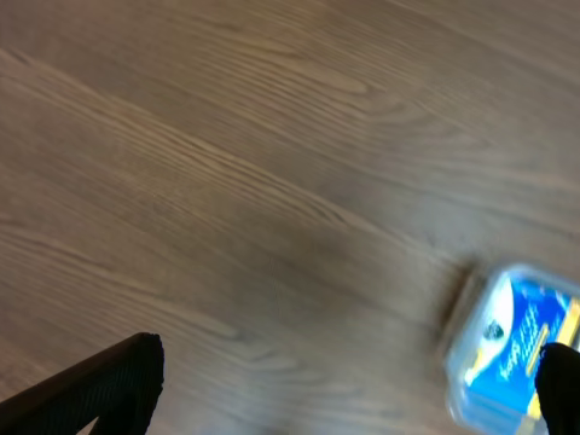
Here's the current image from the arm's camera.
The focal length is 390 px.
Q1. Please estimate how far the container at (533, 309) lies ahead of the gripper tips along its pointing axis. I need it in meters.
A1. 0.214 m

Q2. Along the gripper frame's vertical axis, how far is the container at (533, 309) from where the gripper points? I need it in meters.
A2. down by 0.160 m

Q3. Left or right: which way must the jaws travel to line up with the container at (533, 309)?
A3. right

